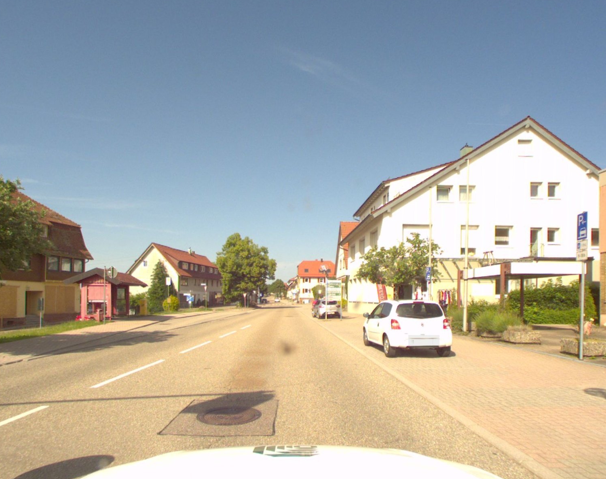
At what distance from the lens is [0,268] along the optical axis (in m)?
12.0

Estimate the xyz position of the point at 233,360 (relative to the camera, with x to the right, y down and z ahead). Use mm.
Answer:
(-1816, 3047, 9596)

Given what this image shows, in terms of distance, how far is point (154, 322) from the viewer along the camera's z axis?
2539cm

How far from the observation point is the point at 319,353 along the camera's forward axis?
10.8 meters

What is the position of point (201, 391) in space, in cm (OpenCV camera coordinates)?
(-174, 253, 628)

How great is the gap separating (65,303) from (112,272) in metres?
23.2

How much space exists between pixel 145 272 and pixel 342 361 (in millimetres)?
62460

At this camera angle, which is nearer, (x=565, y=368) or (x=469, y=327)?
(x=565, y=368)

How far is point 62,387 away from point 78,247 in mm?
40076

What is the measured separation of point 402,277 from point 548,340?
735 centimetres

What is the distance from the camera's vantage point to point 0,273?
11.9 meters

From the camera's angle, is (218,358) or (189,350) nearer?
(218,358)

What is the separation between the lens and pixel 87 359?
33.7 ft

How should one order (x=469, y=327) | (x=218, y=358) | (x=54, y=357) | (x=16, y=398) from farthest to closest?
(x=469, y=327)
(x=54, y=357)
(x=218, y=358)
(x=16, y=398)

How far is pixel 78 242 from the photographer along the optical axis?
4178 centimetres

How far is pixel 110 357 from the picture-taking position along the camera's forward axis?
1040 cm

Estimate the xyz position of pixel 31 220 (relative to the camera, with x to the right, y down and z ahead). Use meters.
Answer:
(-7.86, -0.54, 11.02)

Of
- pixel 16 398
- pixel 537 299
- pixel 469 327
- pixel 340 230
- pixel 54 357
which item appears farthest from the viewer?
pixel 340 230

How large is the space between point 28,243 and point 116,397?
966cm

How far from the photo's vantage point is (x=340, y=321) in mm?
24809

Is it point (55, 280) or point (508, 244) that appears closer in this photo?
point (508, 244)

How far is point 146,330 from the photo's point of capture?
20.3 metres

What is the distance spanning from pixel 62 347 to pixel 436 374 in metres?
12.0
